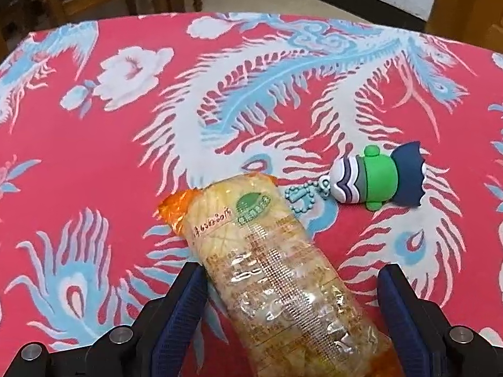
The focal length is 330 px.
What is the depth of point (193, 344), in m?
0.111
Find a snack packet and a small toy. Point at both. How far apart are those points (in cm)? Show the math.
Snack packet: at (318, 356), depth: about 9.6 cm
Small toy: at (372, 177), depth: about 14.0 cm
Gap across the image: about 6.4 cm
Depth gap = 14.0 - 9.6 = 4.4 cm
Straight-line distance = sqrt(gap across the image^2 + depth gap^2) = sqrt(6.4^2 + 4.4^2) = 7.8 cm
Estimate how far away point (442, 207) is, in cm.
15.4
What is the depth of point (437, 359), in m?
0.068
